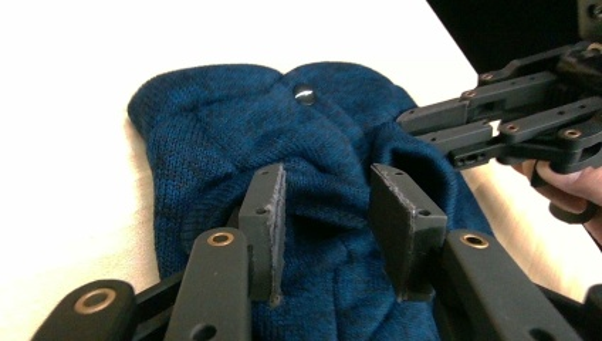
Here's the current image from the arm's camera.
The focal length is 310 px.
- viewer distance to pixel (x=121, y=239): 10 centimetres
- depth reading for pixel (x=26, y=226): 9 centimetres
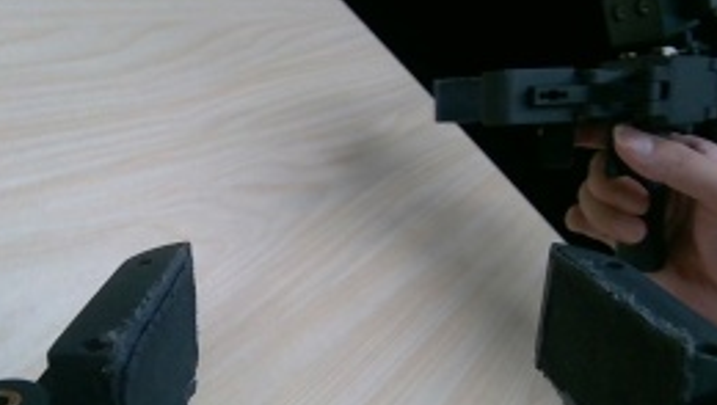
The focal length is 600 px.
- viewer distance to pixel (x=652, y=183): 33 centimetres
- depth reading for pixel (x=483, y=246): 43 centimetres
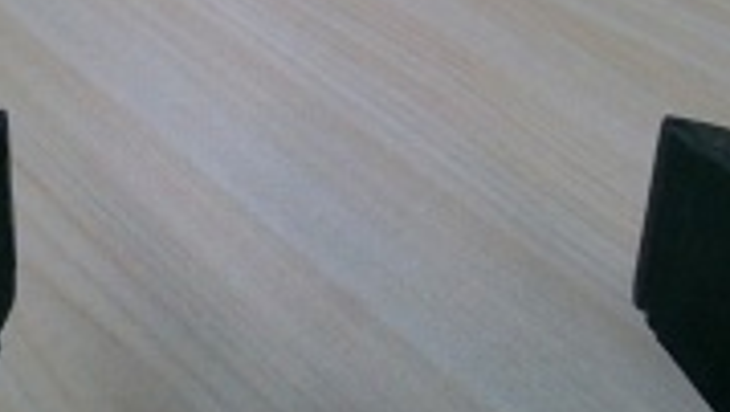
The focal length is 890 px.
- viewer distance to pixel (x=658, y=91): 18 centimetres
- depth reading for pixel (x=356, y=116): 17 centimetres
